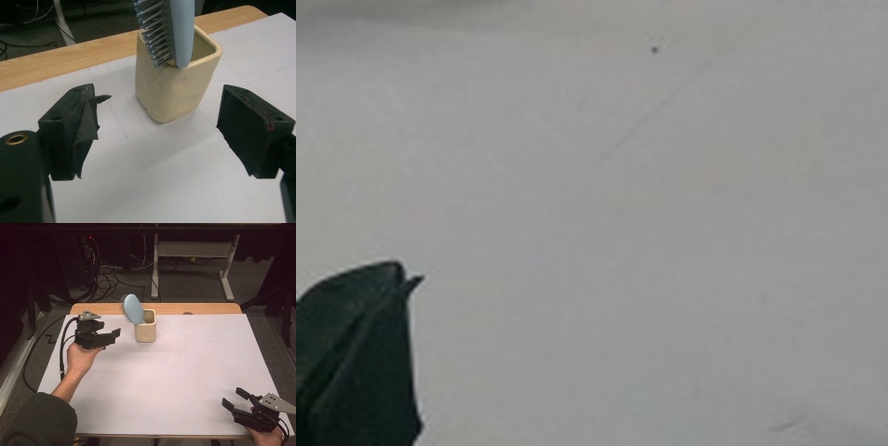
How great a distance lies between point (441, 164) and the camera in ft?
0.89

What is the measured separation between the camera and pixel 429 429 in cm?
17.1

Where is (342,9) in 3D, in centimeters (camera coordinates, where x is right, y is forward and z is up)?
(-13.4, 44.1, 11.3)

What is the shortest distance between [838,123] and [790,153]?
0.02m

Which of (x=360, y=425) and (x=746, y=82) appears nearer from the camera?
(x=360, y=425)

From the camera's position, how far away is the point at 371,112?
31.8 centimetres

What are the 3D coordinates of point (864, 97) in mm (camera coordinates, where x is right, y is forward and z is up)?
(87, 259, 40)

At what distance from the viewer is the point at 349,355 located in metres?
0.08

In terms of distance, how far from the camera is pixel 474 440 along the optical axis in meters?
0.17

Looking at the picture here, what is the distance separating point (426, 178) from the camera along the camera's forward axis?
266 millimetres

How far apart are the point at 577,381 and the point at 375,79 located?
21.3 cm

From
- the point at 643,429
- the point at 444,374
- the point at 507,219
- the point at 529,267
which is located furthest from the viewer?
the point at 507,219

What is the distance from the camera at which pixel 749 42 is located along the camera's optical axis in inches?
12.13

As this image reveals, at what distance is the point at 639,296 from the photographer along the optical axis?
197mm

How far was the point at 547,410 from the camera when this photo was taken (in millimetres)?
171

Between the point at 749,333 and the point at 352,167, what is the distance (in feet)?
0.54

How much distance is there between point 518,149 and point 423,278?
0.07 m

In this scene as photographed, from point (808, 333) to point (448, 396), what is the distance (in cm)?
8.2

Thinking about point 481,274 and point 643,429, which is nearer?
point 643,429

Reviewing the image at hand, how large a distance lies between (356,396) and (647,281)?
12.7 cm

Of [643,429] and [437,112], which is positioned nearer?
[643,429]

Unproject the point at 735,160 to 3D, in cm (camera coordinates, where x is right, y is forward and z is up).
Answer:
(4.3, 24.1, 1.8)

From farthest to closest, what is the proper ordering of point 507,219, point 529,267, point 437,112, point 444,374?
point 437,112
point 507,219
point 529,267
point 444,374
